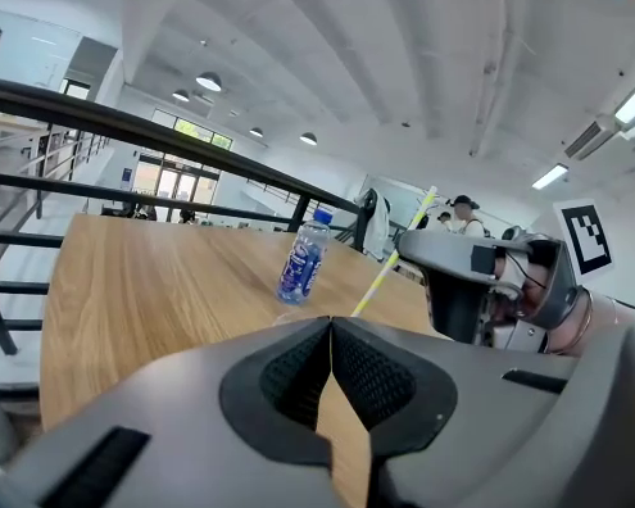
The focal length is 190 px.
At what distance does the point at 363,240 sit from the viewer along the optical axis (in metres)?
1.263

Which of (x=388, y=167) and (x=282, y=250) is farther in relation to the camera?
(x=388, y=167)

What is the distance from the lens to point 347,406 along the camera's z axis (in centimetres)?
24.0

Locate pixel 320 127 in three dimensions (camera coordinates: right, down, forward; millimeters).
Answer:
(52, -4299, 5765)

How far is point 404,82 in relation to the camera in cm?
276.7

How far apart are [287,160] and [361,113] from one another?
10.302 feet

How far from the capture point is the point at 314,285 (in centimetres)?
55.5

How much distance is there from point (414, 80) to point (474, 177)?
285.6 cm

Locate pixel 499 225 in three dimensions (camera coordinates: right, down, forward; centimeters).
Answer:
(436.6, -55.6, 354.3)

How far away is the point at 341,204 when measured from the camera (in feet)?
4.486

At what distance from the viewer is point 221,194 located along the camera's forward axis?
7.034 metres

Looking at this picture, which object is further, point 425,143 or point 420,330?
point 425,143

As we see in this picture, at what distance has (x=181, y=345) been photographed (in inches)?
8.99

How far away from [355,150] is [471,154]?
324.3 cm

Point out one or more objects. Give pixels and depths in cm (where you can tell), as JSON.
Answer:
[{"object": "white vaulted ceiling", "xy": [340, 55], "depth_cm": 253.7}, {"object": "black steel railing", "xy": [110, 122]}]

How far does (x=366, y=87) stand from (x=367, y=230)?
4.228 meters

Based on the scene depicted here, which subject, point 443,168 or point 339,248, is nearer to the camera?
point 339,248

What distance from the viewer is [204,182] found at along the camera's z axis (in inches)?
264.26
